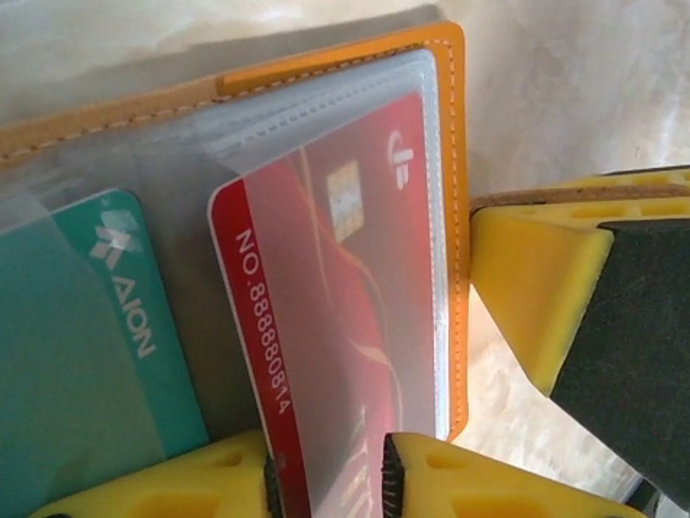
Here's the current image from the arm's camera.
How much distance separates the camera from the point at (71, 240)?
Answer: ~6.3 centimeters
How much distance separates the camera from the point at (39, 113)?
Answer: ~6.5 centimeters
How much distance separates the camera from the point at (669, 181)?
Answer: ~12.9 centimeters
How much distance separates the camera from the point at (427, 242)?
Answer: ~11.2 centimeters
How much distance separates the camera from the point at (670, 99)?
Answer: ~23.6 centimeters
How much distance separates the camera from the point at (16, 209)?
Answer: ~6.0 centimeters
